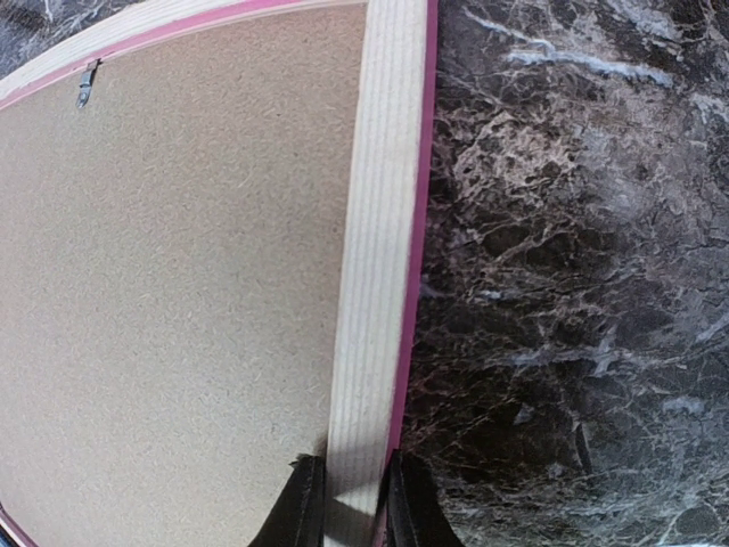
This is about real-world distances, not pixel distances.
> Please estimate how far the spot at pixel (268,140) lies from the spot at pixel (400,54).
Approx. 0.041 m
> Distance of the spot at pixel (268,393) from the lens?
Approx. 0.102 m
> Guess how far the spot at pixel (606,245) is from the lens.
Approx. 0.082 m
> How far is the spot at pixel (546,384) away from the spot at pixel (164,225)?
Approx. 0.116 m
> how far is it the spot at pixel (268,393) to the spot at pixel (606,245)
Approx. 0.096 m
> Less than 0.13 m between the lens and the spot at pixel (268,140)? Yes or no?
Yes
> What's the z-distance of the spot at pixel (546,384) from the camera?
Approx. 0.088 m
